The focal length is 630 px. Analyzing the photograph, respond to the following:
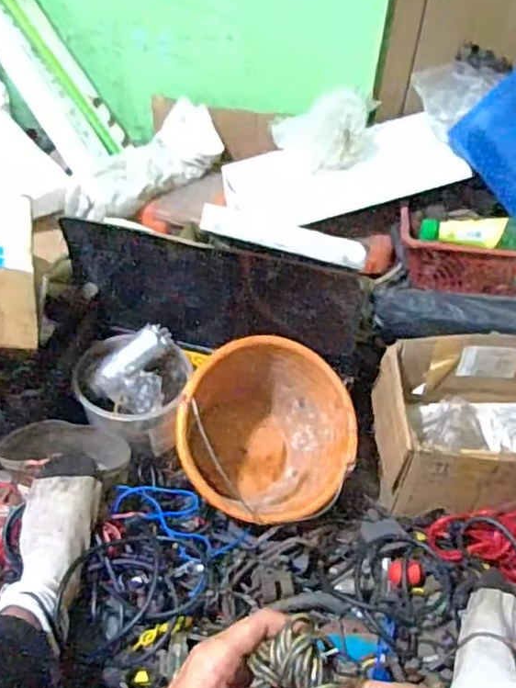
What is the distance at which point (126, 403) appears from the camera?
900 millimetres

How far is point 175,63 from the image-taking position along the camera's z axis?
1.08 metres

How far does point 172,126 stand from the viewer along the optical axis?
113.7cm

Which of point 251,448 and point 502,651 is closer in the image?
point 502,651

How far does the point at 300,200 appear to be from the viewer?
962mm

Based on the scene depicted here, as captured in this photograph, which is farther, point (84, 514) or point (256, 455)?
point (256, 455)

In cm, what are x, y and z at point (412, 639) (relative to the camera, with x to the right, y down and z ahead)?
(20.9, 39.9, 78.9)

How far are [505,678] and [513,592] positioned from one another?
171mm

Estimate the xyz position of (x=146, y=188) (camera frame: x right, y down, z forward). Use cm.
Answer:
(-17.1, -22.3, 103.7)

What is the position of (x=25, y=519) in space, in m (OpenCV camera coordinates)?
(-0.305, 0.233, 0.796)

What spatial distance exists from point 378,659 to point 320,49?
2.819 feet

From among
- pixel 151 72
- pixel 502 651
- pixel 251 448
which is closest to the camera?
pixel 502 651

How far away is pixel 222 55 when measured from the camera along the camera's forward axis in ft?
3.48

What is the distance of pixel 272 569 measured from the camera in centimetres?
78.1

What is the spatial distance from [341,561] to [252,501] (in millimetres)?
169

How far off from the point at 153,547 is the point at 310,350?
35.1 centimetres

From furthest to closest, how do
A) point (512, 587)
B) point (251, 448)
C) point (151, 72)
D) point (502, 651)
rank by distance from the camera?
point (151, 72) > point (251, 448) > point (512, 587) > point (502, 651)

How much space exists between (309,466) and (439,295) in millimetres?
310

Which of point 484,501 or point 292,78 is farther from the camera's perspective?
point 292,78

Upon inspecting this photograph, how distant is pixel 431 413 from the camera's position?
1.00 meters

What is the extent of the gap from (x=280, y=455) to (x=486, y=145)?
20.92 inches

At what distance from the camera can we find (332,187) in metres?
0.96

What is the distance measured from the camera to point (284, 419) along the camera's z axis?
3.254 feet
